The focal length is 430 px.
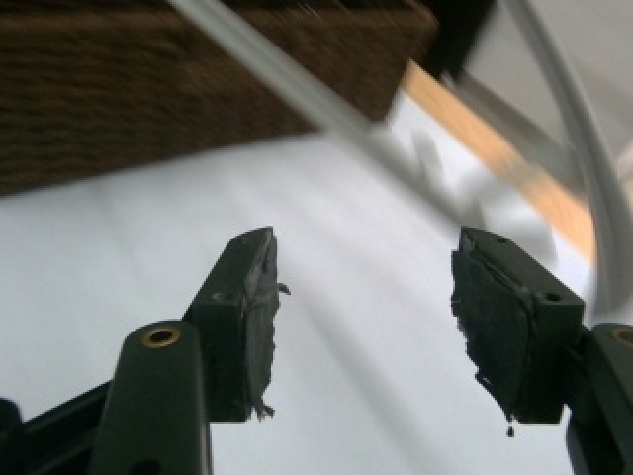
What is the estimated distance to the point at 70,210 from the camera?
0.312 metres

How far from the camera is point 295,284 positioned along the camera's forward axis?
310 millimetres

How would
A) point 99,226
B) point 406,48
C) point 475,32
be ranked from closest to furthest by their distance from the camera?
point 99,226, point 406,48, point 475,32

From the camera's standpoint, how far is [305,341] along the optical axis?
28.3cm

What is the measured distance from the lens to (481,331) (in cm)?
9.1

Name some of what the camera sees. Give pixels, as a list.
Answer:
- hanger (600, 177)

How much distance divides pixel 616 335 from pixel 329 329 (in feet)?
0.762

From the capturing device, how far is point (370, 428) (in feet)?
0.838

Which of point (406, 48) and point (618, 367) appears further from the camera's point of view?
point (406, 48)

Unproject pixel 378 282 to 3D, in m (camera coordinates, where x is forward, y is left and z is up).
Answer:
(0.325, -0.047, -0.034)

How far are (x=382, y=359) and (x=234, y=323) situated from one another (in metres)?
0.228

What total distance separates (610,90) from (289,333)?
5.404ft

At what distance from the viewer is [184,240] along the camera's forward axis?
0.315 meters

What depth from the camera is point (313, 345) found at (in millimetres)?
283

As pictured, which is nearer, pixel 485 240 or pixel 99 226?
pixel 485 240

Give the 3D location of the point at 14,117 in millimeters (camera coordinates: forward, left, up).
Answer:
(271, 187, 74)

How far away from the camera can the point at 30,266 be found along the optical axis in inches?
11.01

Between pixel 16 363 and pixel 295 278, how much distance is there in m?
0.172
